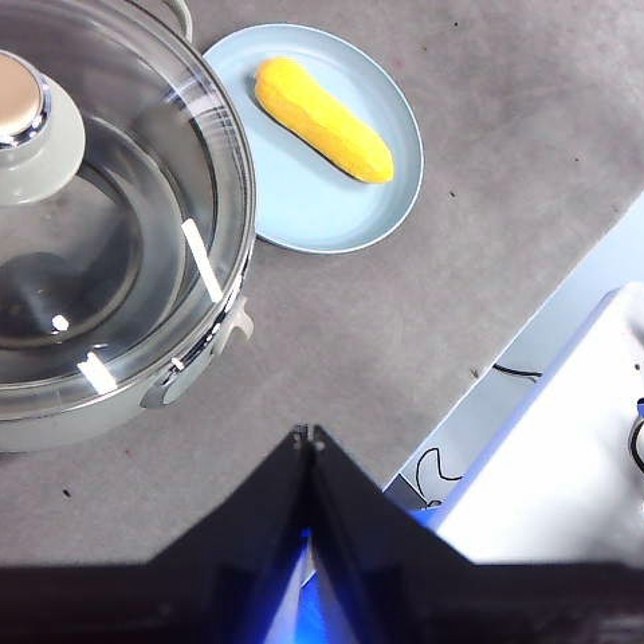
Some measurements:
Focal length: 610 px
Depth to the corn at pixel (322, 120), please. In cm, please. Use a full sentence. The camera sees the corn at pixel (322, 120) at a depth of 47.1 centimetres.
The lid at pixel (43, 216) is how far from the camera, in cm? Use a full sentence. The distance from the camera to the lid at pixel (43, 216) is 36.1 centimetres.
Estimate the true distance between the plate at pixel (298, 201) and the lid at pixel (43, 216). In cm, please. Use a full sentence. The straight-line distance between the plate at pixel (298, 201) and the lid at pixel (43, 216) is 19.5 centimetres.
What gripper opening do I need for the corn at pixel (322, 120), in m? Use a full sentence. The real-world width of the corn at pixel (322, 120) is close to 0.042 metres.
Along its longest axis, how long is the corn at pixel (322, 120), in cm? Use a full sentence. The length of the corn at pixel (322, 120) is about 13.4 centimetres.
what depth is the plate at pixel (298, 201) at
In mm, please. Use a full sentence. In this image, the depth of the plate at pixel (298, 201) is roughly 483 millimetres.
